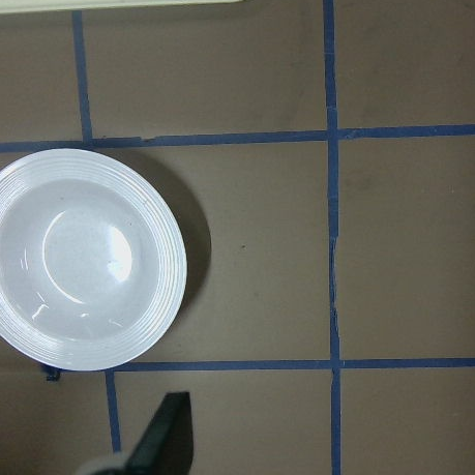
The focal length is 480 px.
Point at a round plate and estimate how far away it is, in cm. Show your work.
Position in the image: (77, 258)
Edge pixels: (76, 150), (76, 369)
Size in the image = 369 - 150 = 219 px
True size ~ 22.0 cm
Depth = focal length * true size / size in the image = 480 * 22.0 / 219 = 48.2 cm
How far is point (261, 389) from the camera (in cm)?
51.5
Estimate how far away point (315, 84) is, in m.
0.47
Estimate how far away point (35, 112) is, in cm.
47.8
